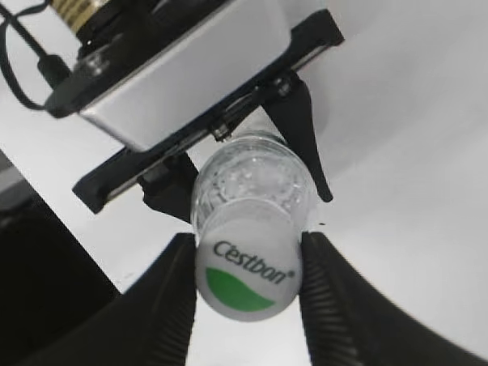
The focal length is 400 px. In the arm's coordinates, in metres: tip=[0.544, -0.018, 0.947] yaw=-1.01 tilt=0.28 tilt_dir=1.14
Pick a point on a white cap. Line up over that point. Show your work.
White cap: pixel (249, 271)
Going straight down, the gripper lands at: (249, 262)
Error right in the picture ≈ 0.002 m
Error up in the picture ≈ 0.002 m
Picture right, in the arm's axes = (cos(yaw), sin(yaw)) = (cos(-1.01), sin(-1.01)) = (0.532, -0.847)
Picture up, in the arm's axes = (-sin(yaw), cos(yaw)) = (0.847, 0.532)
Move = error right × picture right + error up × picture up = 0.002 × (0.532, -0.847) + 0.002 × (0.847, 0.532) = (0.003, -0.001) m
New position = tip + move = (0.544, -0.018) + (0.003, -0.001) = (0.547, -0.019) m
Length of the move = √(0.003² + (-0.001)²) = 0.003 m
Already lined up (within 0.02 m)? 0.003 < 0.02, so yes
